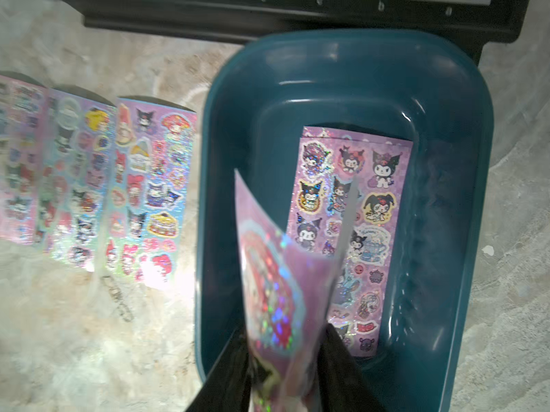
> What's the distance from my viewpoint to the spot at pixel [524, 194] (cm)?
Maybe 17.6 centimeters.
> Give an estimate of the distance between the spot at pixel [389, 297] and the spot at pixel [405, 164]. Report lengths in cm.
approx 10.7 centimeters
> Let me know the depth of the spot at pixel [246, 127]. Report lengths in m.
It's about 0.201 meters away.
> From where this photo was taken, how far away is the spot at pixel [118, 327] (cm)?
26.8 centimeters from the camera.
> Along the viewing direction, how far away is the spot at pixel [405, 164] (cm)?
Roughly 18.6 centimeters.
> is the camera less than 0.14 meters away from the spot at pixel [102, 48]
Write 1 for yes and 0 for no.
0
